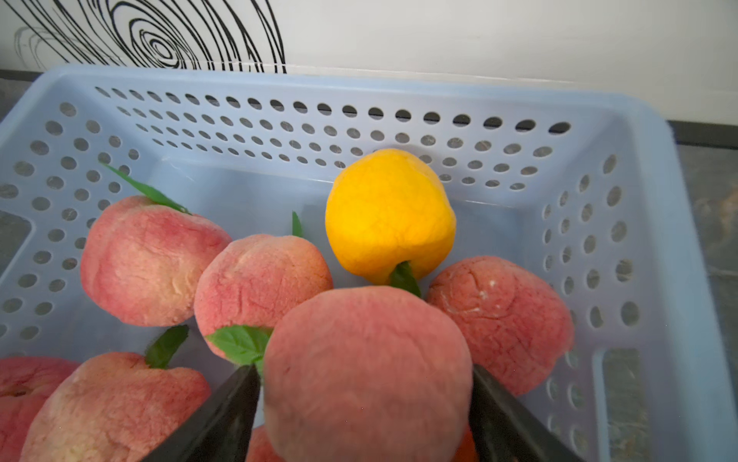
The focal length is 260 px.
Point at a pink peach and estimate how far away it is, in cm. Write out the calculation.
Location: (267, 272)
Edge pixels: (256, 234), (267, 326)
Span in pixels = sqrt((267 - 256)^2 + (326 - 234)^2) = 93 px
Real span ≈ 4.6 cm
Depth = focal length * real span / span in pixels = 260 * 4.6 / 93 = 12.9 cm
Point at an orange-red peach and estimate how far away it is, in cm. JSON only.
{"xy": [111, 412], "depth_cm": 11.1}
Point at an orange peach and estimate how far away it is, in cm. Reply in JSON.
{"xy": [152, 247], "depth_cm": 12.8}
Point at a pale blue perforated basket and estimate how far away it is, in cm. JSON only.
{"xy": [557, 167], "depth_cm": 13.9}
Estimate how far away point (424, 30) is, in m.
0.207
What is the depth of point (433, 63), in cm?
22.7
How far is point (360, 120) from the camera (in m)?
0.146
